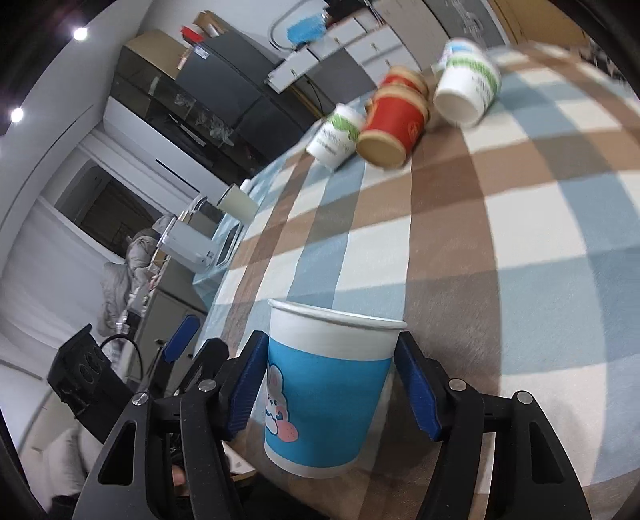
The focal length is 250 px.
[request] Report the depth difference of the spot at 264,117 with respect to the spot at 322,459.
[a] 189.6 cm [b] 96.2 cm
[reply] a
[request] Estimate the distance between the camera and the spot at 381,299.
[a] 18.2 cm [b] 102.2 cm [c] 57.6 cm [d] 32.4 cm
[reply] a
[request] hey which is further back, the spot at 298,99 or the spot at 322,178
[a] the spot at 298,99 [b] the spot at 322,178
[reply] a
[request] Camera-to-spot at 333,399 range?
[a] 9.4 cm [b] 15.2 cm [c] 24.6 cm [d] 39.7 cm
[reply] a
